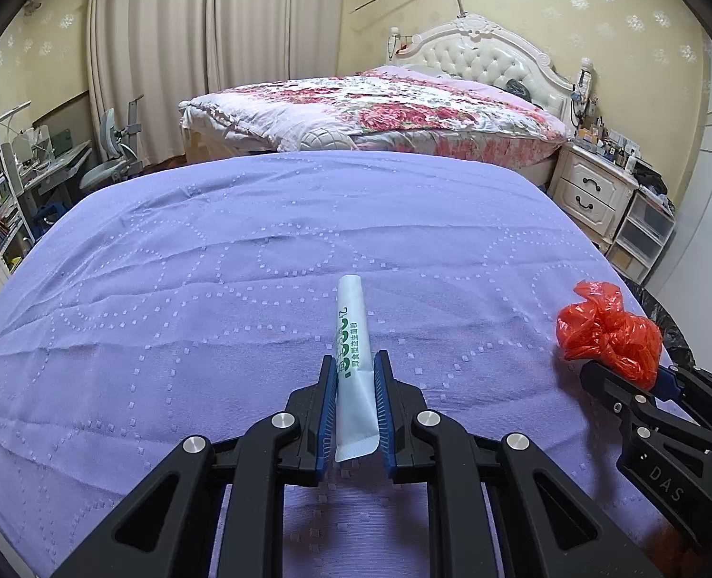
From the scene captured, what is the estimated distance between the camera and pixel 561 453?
10.6 centimetres

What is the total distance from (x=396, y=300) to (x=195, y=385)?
128 millimetres

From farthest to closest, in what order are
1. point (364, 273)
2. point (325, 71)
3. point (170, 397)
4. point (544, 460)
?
point (325, 71) → point (364, 273) → point (170, 397) → point (544, 460)

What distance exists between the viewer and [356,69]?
2.59 meters

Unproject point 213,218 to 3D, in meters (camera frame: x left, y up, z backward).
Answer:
(0.136, 0.067, -0.249)

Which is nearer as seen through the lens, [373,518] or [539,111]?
[373,518]

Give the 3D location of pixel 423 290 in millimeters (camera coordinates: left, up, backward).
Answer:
(-44, -1, -188)

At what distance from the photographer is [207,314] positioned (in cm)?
16.5

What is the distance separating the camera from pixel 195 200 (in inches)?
10.94

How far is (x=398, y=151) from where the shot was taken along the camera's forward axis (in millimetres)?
593

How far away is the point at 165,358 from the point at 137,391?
27mm

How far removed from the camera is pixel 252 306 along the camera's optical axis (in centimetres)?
17.2

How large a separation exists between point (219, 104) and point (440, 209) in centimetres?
102.5

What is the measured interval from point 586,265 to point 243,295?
11.84 inches

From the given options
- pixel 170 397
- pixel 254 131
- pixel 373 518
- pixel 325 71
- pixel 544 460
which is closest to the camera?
pixel 544 460

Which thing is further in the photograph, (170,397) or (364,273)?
(364,273)

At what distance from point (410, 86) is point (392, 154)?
1526mm

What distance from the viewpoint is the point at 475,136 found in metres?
0.75

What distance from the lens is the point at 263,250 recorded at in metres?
0.21

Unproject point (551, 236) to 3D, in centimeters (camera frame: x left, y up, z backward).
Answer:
(-20.2, 5.4, -24.9)

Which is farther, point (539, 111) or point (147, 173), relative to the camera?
point (147, 173)

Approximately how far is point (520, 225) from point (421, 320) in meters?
0.18

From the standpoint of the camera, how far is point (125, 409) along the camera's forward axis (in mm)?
113
